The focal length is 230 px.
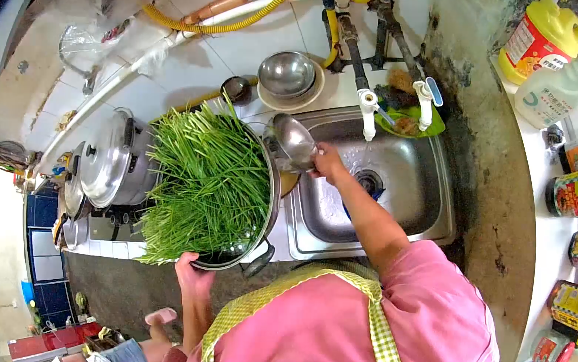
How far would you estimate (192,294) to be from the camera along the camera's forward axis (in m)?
0.378

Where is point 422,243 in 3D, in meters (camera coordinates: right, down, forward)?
(0.193, 0.086, 0.279)

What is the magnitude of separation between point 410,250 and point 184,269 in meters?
0.404

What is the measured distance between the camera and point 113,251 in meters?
0.835

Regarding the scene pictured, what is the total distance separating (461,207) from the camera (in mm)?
481

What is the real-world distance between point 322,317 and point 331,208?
552 mm

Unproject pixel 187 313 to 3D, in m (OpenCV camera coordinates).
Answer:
(-0.206, 0.257, 0.363)

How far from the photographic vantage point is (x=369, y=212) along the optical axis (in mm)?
401

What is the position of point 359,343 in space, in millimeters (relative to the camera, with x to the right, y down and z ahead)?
(63, 142, 157)

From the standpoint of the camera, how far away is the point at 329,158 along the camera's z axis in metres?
0.492

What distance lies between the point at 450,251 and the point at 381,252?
0.344 meters

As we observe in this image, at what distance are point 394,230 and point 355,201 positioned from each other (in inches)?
3.90

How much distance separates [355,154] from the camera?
2.532 feet

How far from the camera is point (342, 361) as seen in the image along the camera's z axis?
141mm

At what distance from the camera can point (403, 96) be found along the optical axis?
0.575 meters

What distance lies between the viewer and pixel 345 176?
0.464 m
